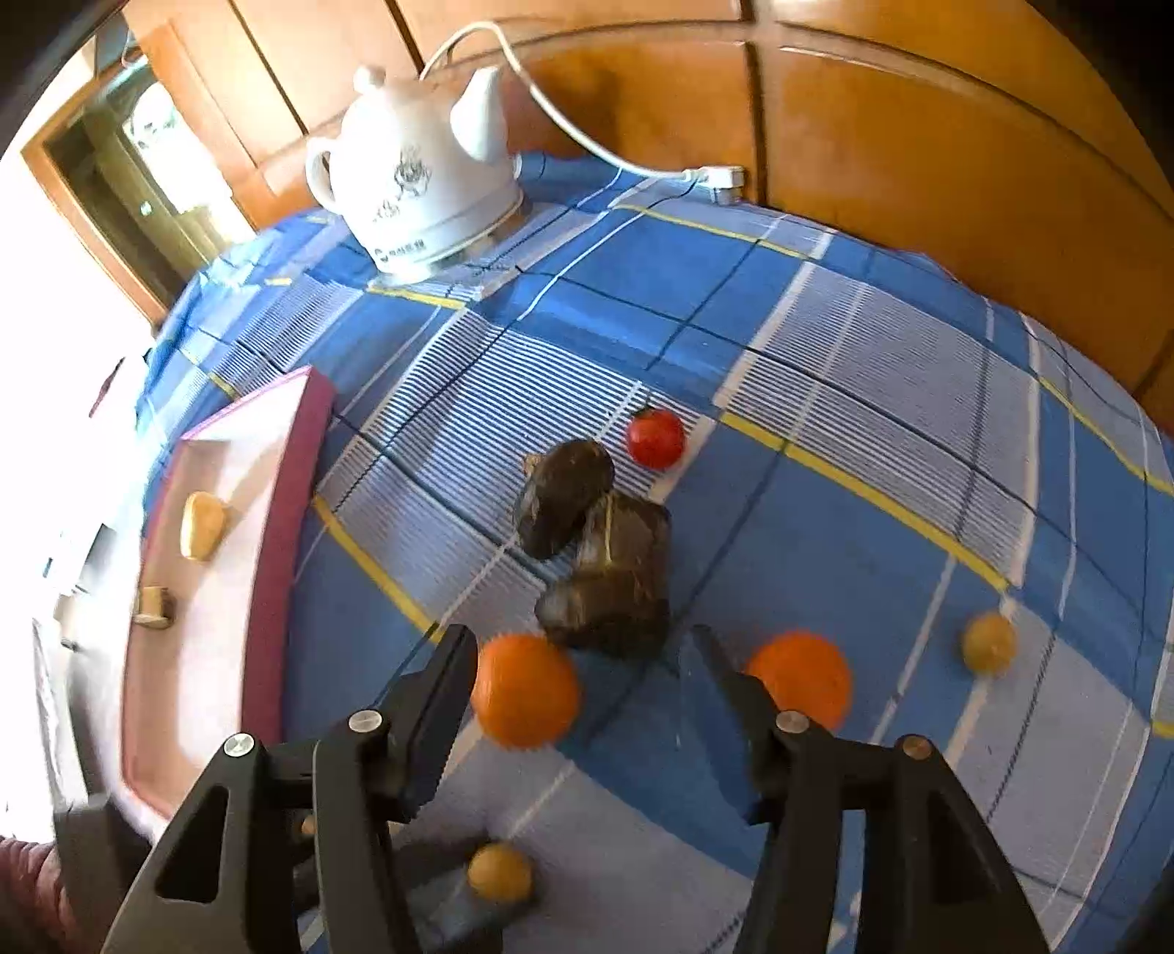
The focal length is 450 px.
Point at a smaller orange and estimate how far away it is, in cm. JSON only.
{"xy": [805, 674], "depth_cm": 11.8}
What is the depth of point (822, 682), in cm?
11.6
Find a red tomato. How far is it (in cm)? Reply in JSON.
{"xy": [654, 428], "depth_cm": 18.2}
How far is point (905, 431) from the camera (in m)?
0.17
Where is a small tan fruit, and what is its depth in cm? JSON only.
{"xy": [205, 514], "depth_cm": 23.2}
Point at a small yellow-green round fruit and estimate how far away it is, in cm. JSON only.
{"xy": [499, 872], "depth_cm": 12.1}
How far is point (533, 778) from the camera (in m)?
0.15
